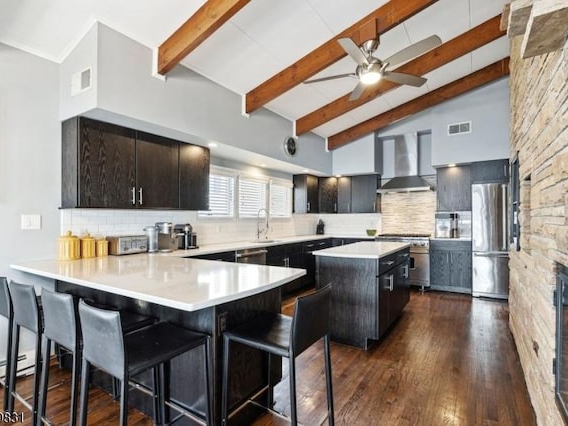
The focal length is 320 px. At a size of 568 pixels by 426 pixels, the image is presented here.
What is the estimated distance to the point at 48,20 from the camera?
254 centimetres

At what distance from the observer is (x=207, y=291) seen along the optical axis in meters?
1.64

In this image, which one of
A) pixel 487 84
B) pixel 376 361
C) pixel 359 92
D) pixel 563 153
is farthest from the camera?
pixel 487 84

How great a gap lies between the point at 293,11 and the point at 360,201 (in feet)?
13.5

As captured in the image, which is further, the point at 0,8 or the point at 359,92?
the point at 359,92

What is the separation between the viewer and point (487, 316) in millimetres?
4121

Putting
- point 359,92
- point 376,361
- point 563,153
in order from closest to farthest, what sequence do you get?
point 563,153 < point 376,361 < point 359,92

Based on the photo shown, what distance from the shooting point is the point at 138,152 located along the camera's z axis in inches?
127

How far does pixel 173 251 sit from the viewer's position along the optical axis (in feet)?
11.9

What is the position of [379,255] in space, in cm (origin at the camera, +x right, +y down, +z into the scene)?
(92, 41, 304)

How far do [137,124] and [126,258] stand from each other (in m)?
1.26

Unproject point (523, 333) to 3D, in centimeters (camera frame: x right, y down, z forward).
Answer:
(201, 101, 263)

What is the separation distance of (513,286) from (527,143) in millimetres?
1705

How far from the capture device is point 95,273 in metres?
2.18

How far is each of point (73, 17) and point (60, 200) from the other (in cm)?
153

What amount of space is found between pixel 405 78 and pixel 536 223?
1869mm

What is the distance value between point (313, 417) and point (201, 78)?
3347 millimetres

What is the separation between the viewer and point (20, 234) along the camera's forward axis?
8.92 ft

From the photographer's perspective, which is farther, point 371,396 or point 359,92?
point 359,92

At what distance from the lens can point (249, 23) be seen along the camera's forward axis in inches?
119

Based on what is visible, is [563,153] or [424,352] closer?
[563,153]

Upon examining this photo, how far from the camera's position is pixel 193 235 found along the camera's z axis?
3.98 m

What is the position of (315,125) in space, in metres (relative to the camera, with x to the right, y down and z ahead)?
(0.52, -1.44, 5.22)
